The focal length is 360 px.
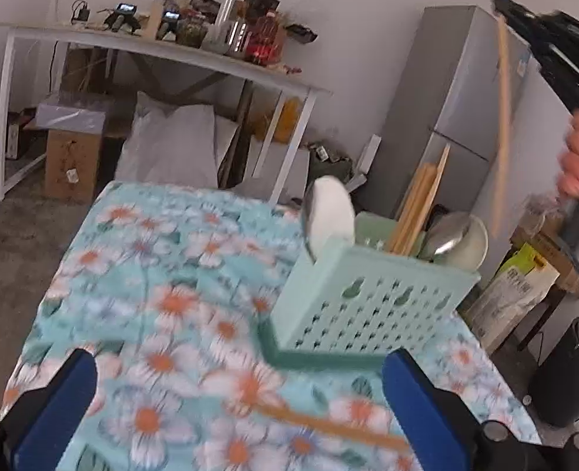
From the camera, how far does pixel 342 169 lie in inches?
91.05

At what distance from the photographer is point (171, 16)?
4.222ft

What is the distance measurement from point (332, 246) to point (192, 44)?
1.310m

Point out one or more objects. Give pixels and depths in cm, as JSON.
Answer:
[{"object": "white spoon", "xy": [330, 217], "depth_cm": 26.7}, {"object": "mint green caddy", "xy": [371, 308], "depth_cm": 30.2}]

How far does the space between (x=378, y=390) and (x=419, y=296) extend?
10.2 centimetres

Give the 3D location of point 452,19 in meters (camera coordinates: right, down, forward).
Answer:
(1.074, -1.343, 1.807)

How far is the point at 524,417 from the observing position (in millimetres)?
360

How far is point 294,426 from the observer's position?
0.823 feet

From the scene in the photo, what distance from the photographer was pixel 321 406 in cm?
27.9

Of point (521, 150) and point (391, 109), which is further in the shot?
point (391, 109)

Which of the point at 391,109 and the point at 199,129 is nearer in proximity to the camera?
the point at 199,129

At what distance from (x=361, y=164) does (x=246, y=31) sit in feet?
4.348

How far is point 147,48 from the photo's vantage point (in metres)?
0.983

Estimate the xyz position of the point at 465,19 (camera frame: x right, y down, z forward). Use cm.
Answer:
(110.5, -128.8, 169.7)

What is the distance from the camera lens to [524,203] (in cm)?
160.9

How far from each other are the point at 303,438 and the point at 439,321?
0.192 meters

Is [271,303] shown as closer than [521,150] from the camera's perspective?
Yes

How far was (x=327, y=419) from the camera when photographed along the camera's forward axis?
0.884 ft
